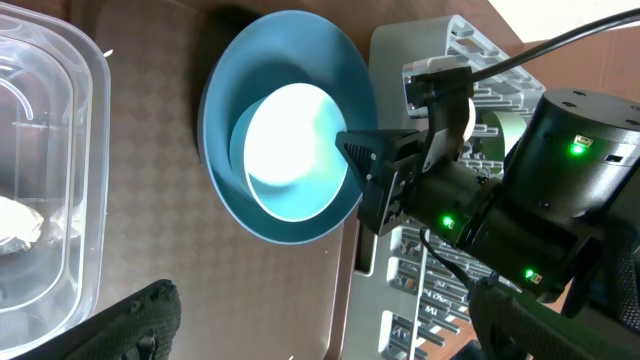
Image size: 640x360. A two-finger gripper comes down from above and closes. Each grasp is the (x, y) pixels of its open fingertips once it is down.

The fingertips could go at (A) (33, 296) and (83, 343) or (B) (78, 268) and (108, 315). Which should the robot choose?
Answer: A

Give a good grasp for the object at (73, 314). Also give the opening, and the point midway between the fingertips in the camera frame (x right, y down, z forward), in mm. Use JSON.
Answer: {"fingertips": [[38, 309], [110, 312]], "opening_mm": 38, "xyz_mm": [-158, 84, 207]}

